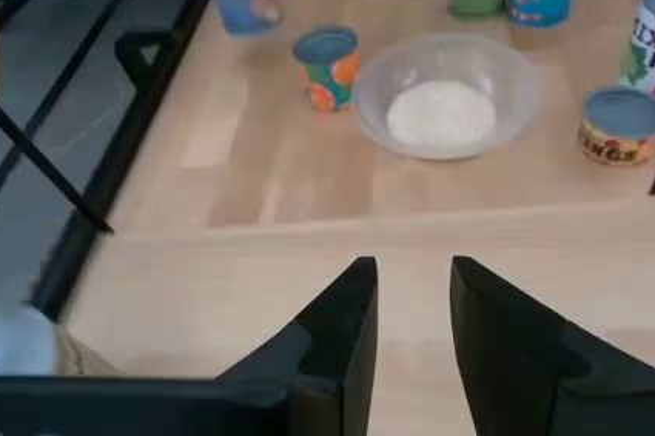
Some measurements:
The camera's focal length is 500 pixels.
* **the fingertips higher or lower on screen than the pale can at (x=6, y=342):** higher
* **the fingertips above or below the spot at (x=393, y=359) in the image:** above
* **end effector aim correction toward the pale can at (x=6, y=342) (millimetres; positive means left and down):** (168, 83)
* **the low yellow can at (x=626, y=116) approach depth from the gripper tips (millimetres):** 301
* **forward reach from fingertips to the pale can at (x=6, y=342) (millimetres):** 84
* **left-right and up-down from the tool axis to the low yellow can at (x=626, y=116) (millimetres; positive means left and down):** (-199, 27)
